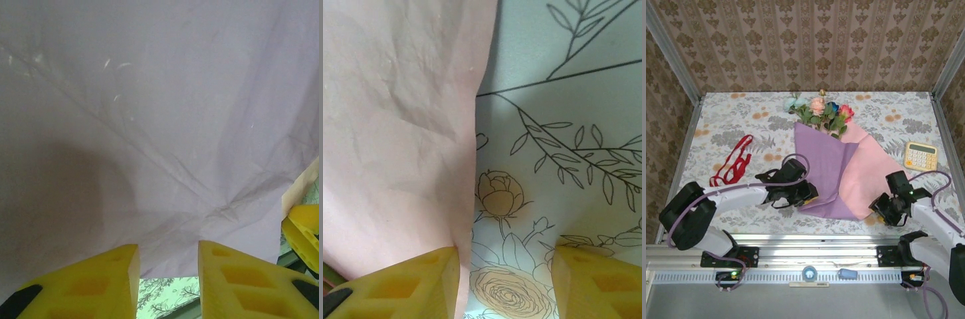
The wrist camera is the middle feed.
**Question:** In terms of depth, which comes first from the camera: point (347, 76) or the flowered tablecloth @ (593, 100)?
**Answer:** The flowered tablecloth @ (593, 100) is nearer the lens.

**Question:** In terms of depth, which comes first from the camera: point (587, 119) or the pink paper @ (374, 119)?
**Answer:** Point (587, 119) is nearer the lens.

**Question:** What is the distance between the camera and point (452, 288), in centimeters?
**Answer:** The camera is 8 centimeters from point (452, 288).

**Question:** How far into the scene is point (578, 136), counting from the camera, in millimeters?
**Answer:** It's 63 millimeters away.

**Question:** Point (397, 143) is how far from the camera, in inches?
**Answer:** About 3 inches.

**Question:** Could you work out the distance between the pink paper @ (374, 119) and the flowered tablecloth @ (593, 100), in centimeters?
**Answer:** ~7 centimeters

